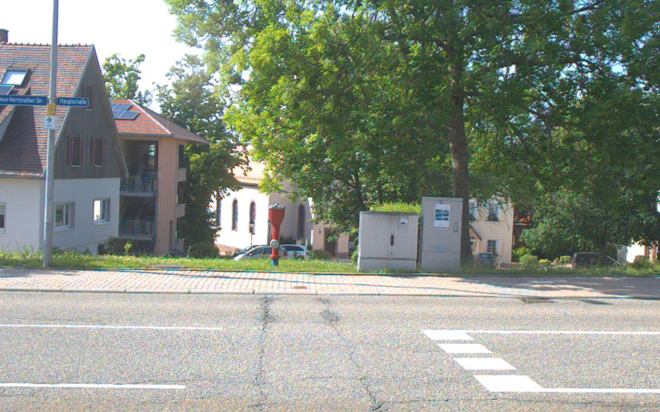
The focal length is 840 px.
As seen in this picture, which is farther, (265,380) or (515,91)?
(515,91)

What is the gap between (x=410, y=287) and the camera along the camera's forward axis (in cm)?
1406

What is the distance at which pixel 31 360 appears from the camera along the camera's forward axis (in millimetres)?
7786

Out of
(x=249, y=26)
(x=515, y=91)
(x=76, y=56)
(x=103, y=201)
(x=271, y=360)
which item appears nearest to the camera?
(x=271, y=360)

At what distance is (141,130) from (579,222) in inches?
1280

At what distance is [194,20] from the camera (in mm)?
17319

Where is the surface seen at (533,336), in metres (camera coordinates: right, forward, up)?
(2.36, 9.65, -1.44)

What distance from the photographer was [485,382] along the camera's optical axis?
7206 mm

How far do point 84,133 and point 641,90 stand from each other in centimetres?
3242

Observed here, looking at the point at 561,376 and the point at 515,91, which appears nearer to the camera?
the point at 561,376

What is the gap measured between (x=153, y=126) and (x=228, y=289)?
5197 cm

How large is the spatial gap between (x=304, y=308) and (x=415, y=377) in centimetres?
422

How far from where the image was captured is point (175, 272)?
15.2m

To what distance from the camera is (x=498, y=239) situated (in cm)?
7980

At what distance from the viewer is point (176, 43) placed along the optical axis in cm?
1887

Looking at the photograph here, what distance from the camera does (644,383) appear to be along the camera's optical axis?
7.34 m

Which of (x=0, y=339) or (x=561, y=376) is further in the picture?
(x=0, y=339)

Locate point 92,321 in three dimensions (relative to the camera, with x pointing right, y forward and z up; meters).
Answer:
(-2.91, 10.26, -1.35)

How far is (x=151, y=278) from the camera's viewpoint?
47.5 feet

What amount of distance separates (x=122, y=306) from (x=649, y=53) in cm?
1071

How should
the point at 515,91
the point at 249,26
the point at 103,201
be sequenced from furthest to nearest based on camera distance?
the point at 103,201
the point at 249,26
the point at 515,91

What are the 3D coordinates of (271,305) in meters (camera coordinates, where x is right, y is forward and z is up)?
(-0.83, 11.87, -1.35)

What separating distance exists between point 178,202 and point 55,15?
56950mm
